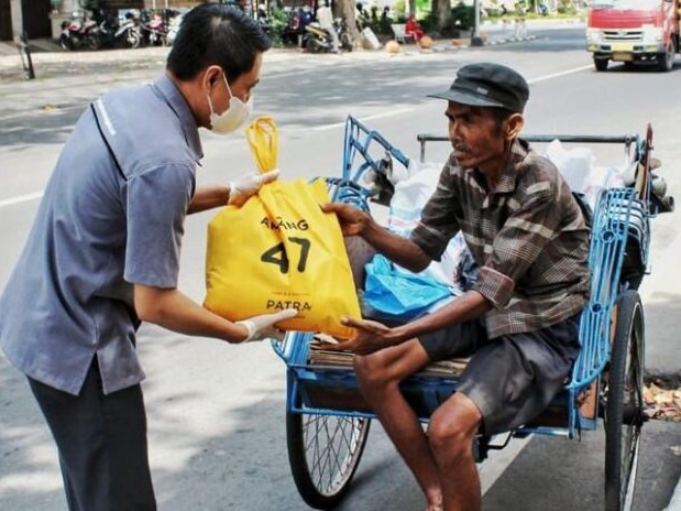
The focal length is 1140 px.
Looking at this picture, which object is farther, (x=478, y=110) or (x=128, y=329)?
(x=478, y=110)

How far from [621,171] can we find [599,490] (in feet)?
4.06

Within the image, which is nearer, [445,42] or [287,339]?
[287,339]

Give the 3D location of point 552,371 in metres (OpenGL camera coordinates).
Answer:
(0.60, -0.33, -3.22)

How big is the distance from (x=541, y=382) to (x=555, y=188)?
554mm

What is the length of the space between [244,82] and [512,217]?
3.48 ft

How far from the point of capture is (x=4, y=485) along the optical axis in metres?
4.05

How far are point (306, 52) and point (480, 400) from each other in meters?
26.2

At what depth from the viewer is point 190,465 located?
167 inches

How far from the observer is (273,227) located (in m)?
2.87

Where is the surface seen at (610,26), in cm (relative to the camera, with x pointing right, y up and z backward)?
(522, 442, -2196)

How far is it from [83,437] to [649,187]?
2.77 metres

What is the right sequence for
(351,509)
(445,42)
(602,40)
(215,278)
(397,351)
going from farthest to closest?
(445,42) > (602,40) > (351,509) > (397,351) > (215,278)

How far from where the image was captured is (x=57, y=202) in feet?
7.76

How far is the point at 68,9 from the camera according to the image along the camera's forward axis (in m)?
32.0

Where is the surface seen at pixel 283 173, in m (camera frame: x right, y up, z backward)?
(-0.49, 0.71, -9.80)

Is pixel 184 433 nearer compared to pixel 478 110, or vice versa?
pixel 478 110

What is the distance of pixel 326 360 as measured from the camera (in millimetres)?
3469

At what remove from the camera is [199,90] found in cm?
243

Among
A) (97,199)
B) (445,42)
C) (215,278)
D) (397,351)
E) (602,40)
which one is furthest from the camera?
(445,42)

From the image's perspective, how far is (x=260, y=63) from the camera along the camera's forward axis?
253 centimetres

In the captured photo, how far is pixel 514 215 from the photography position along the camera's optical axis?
10.6 ft

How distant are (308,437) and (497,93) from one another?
4.73ft
